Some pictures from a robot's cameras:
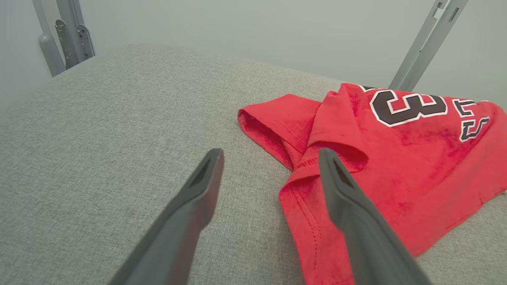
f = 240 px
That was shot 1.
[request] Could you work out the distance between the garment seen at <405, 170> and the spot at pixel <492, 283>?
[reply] 4.1 inches.
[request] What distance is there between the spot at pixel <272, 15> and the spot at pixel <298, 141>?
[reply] 21.2 inches.
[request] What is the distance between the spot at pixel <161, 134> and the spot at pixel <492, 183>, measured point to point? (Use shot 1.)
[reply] 13.1 inches.
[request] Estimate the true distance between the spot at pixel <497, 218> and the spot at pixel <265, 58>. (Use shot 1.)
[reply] 25.1 inches.
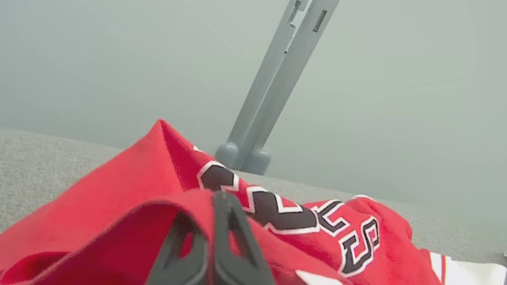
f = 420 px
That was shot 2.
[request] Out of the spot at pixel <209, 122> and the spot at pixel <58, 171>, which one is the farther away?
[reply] The spot at pixel <209, 122>.
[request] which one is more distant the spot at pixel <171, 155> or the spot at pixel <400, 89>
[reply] The spot at pixel <400, 89>.
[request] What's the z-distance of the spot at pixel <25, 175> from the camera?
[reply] 10.9 inches.
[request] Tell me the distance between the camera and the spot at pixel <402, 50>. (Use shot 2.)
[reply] 30.2 inches.
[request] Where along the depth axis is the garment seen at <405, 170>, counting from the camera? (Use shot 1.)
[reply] 8.4 inches.
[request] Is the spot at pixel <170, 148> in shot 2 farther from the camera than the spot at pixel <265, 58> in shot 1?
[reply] No.
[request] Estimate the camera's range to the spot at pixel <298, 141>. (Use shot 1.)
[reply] 8.9 inches.
